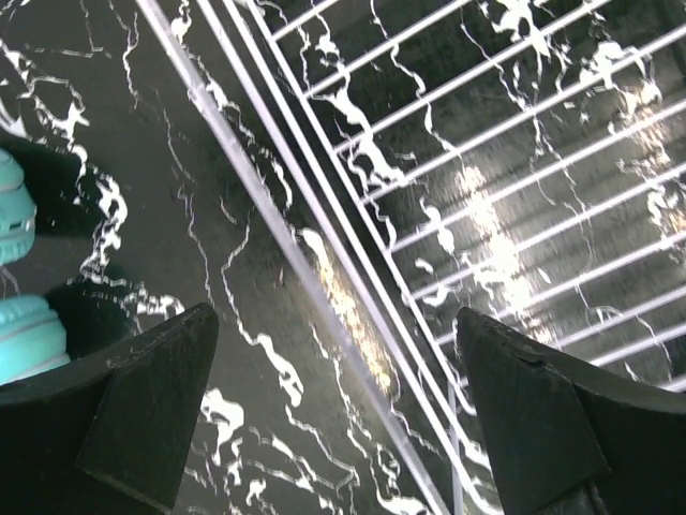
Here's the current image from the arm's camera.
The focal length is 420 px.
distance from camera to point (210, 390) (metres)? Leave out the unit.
0.274
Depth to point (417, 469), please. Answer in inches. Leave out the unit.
10.9
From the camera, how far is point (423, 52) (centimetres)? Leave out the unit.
21.9
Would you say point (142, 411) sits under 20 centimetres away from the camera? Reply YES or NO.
YES
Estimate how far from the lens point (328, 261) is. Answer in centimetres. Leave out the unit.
24.8
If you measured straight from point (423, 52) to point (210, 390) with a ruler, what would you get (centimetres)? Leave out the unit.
24.1
